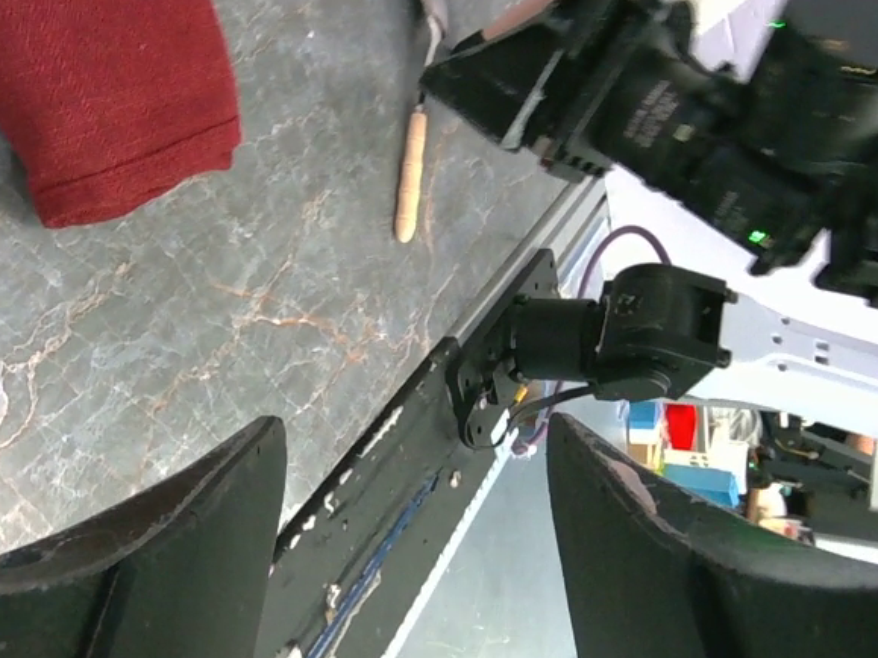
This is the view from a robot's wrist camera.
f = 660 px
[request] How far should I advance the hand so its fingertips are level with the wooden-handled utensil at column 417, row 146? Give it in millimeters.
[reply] About 251 mm
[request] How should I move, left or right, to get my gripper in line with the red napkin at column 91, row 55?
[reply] Left
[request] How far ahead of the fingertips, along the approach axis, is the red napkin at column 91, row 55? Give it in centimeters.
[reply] About 10.6 cm
